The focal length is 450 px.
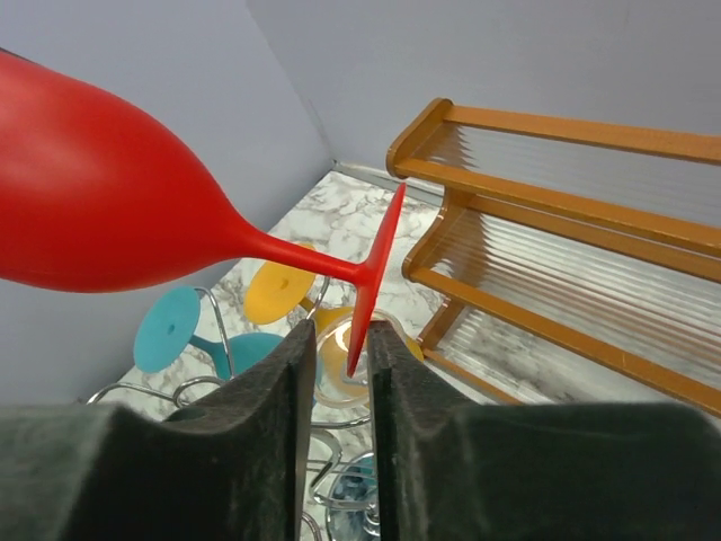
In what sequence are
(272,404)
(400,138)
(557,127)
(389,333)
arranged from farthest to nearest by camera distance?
(400,138), (557,127), (389,333), (272,404)

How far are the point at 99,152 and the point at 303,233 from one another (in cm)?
78.0

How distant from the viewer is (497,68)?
1.827 ft

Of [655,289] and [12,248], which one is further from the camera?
[655,289]

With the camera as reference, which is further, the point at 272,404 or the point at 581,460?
the point at 272,404

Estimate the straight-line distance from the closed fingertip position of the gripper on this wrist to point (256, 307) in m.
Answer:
0.21

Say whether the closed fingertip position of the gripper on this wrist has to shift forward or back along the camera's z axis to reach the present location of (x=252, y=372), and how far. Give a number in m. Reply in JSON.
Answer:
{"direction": "back", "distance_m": 0.052}

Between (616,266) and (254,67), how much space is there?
0.73m

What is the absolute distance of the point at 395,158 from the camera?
447mm

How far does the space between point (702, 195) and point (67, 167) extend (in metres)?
0.54

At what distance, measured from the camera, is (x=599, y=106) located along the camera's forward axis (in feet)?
1.64

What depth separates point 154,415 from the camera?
76.7cm

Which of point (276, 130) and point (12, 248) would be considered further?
point (276, 130)

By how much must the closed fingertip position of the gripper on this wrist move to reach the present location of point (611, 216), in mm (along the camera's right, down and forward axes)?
(188, -59, 171)

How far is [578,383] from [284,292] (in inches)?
15.73

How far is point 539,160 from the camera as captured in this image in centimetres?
53.5

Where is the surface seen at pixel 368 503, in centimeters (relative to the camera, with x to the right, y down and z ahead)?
(0.7, 26.9, 51.4)

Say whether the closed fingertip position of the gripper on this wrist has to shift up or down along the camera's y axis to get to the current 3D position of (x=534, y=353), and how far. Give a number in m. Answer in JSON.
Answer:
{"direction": "down", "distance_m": 0.088}

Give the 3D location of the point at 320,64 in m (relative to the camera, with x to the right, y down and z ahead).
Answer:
(-0.078, -0.383, 0.814)

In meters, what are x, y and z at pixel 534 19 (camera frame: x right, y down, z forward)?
(0.187, -0.274, 0.476)

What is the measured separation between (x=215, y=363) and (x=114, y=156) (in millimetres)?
284

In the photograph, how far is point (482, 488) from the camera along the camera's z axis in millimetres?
31

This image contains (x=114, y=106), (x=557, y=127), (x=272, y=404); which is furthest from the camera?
(x=557, y=127)

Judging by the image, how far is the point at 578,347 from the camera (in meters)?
0.41

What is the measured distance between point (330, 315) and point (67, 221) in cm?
25.7

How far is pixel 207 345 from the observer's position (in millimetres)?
389

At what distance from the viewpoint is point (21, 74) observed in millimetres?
146
